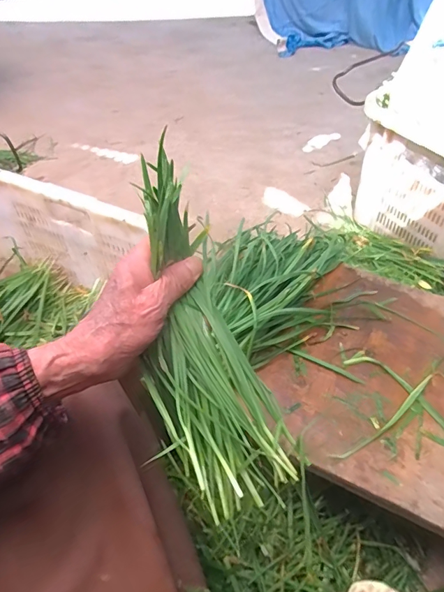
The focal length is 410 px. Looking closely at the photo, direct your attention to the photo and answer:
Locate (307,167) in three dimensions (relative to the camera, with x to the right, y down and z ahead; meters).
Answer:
(0.300, -0.452, 1.450)

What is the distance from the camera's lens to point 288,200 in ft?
4.33

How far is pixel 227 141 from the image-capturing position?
5.110 ft

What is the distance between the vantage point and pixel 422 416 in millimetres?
551

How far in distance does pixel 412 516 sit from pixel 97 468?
14.14 inches

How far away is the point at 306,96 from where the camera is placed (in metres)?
1.79

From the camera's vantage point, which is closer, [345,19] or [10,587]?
[10,587]

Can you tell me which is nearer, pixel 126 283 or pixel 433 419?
pixel 126 283

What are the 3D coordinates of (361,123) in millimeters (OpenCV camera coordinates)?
(519, -640, 1532)

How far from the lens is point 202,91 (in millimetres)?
1858

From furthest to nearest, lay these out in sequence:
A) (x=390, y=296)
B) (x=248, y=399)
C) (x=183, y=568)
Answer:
(x=390, y=296) → (x=183, y=568) → (x=248, y=399)

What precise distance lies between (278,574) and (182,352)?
17.97 inches

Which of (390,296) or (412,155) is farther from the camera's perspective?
(412,155)

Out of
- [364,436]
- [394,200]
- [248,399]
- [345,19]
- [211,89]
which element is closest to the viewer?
[248,399]

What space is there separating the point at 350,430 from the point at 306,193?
955mm

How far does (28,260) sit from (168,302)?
2.394ft

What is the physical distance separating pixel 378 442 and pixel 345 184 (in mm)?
1019

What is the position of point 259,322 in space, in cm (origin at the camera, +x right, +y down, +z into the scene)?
(5.1, 3.7, 56.7)

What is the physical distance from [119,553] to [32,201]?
2.153ft

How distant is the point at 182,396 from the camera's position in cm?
32.2

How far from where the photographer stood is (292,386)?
583 millimetres

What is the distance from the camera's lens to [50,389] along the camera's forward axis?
0.31 meters

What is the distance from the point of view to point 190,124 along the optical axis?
164.4cm
